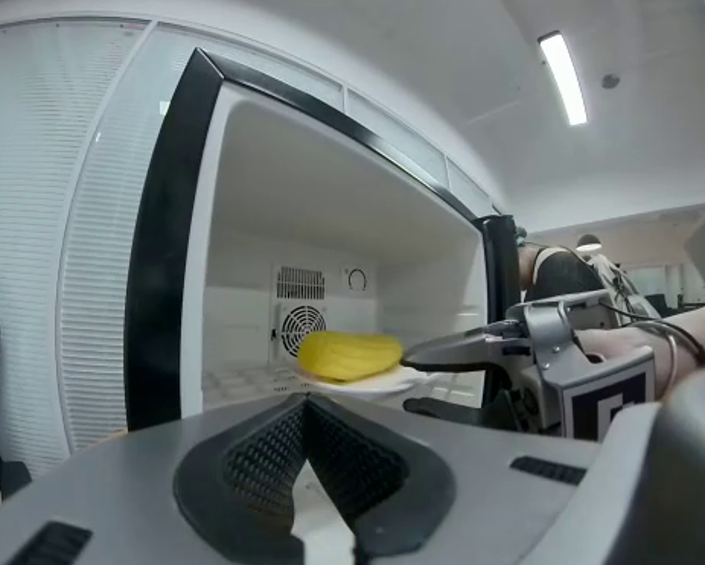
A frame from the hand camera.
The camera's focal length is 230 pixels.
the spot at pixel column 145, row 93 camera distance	0.494 m
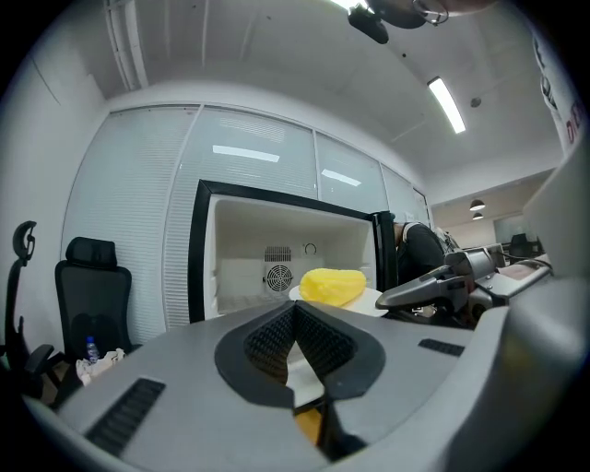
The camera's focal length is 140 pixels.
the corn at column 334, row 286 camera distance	0.171 m
